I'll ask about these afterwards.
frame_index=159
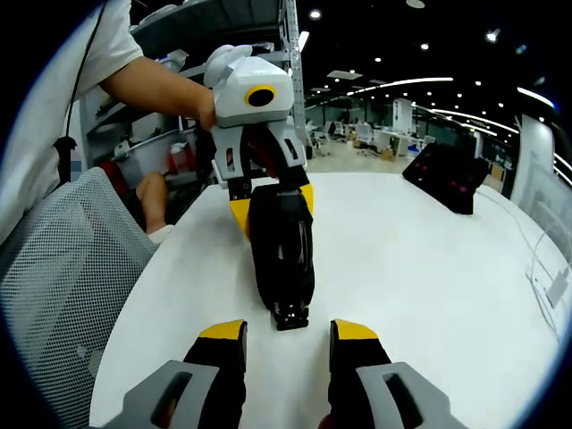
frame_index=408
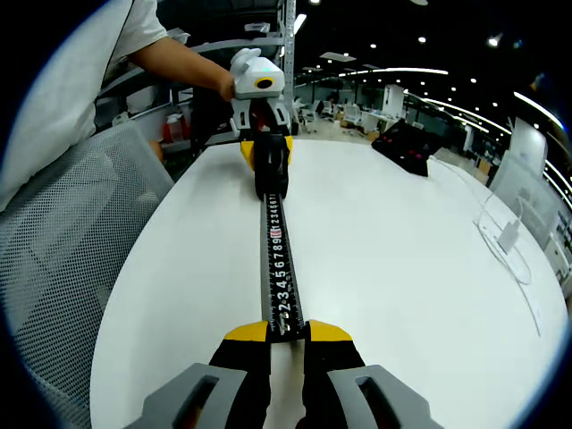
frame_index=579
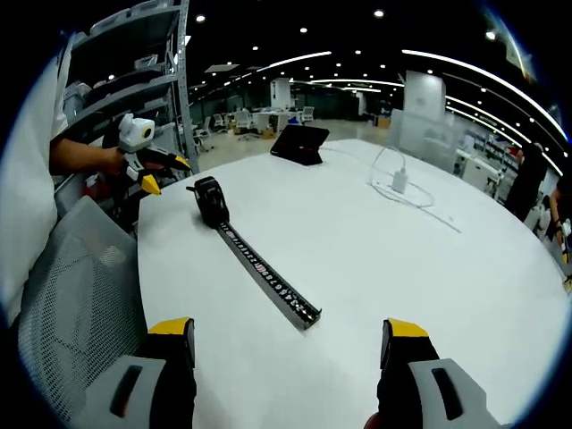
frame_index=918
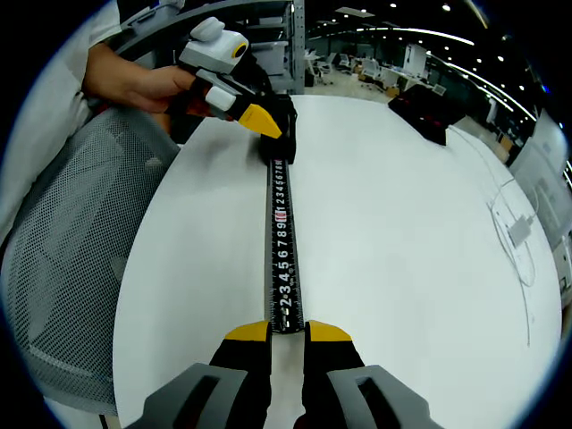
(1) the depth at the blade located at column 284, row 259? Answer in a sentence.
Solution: Relative to the camera, the blade located at column 284, row 259 sits at a depth of 0.153 m.
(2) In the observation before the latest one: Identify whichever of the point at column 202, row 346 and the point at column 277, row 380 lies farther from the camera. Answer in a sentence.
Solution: In terms of distance to the camera, between the point at column 202, row 346 and the point at column 277, row 380 the larger belongs to the point at column 202, row 346.
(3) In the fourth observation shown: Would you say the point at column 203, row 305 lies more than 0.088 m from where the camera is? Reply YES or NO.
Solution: YES
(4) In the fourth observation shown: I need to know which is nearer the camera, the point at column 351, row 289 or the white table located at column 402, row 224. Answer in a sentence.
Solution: Looking at the point at column 351, row 289 and the white table located at column 402, row 224, what sits nearer the lens is the point at column 351, row 289.
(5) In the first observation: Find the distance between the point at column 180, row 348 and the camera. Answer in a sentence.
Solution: The depth at the point at column 180, row 348 is 0.112 m.
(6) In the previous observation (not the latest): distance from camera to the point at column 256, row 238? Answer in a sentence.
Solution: The distance from the camera to the point at column 256, row 238 is 0.311 m.
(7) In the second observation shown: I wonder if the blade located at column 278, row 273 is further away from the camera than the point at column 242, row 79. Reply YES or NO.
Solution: NO
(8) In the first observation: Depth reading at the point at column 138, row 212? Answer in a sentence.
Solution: From the lens, the point at column 138, row 212 is about 0.745 m away.
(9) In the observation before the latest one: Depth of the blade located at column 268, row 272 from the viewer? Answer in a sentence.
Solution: The blade located at column 268, row 272 lies at roughly 0.243 m from the camera.
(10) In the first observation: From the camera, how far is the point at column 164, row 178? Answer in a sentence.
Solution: The point at column 164, row 178 has a depth from the camera of 0.836 m.
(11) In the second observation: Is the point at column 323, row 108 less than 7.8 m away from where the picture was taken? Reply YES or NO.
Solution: YES
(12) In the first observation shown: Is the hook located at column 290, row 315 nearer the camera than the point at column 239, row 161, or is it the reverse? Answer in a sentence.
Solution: Out of the hook located at column 290, row 315 and the point at column 239, row 161, closest to the camera is the hook located at column 290, row 315.
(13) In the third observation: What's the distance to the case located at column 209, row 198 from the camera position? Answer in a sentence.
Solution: The estimated depth of the case located at column 209, row 198 from the camera is 0.313 m.
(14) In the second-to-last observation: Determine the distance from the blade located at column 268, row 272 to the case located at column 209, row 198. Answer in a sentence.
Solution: The blade located at column 268, row 272 and the case located at column 209, row 198 are 0.173 m apart.
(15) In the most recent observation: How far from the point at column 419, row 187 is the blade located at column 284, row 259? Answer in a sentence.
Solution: Measured point to point, the blade located at column 284, row 259 and the point at column 419, row 187 are 0.223 m apart.
